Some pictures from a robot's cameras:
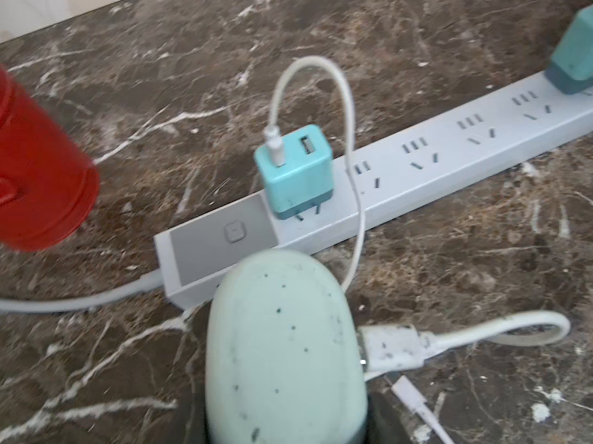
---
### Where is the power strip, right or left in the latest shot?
right

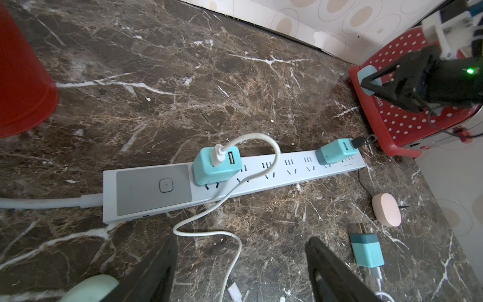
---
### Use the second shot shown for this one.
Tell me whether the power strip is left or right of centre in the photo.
left

